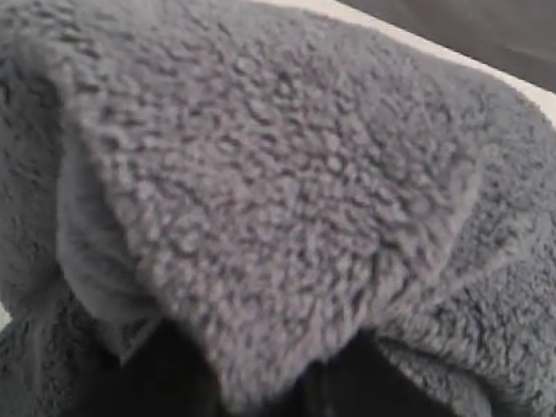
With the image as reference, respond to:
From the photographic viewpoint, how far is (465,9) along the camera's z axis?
36.48 inches

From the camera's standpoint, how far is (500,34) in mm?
925

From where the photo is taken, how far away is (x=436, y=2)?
3.091ft

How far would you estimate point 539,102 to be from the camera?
444mm
